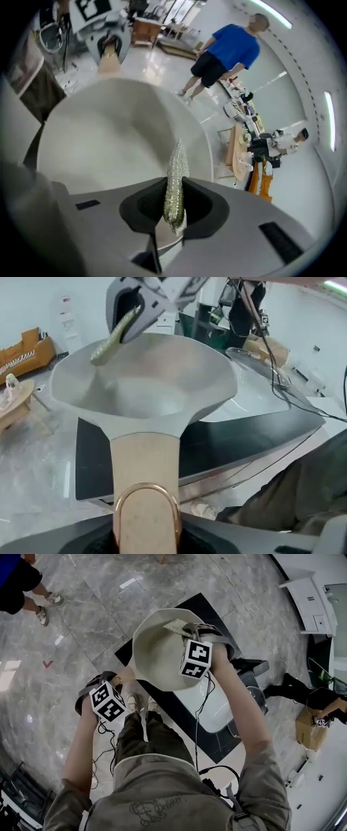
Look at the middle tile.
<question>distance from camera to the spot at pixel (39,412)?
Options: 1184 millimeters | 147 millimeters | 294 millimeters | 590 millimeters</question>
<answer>1184 millimeters</answer>
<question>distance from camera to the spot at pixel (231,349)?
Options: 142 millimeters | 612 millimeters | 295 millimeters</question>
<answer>612 millimeters</answer>
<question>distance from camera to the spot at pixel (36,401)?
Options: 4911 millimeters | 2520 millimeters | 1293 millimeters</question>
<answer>1293 millimeters</answer>
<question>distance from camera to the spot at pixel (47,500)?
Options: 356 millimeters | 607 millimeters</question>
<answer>607 millimeters</answer>
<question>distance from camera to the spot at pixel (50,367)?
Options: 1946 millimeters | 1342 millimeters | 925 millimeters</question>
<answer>1946 millimeters</answer>
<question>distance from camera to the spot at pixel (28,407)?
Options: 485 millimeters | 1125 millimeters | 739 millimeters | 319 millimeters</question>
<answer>739 millimeters</answer>
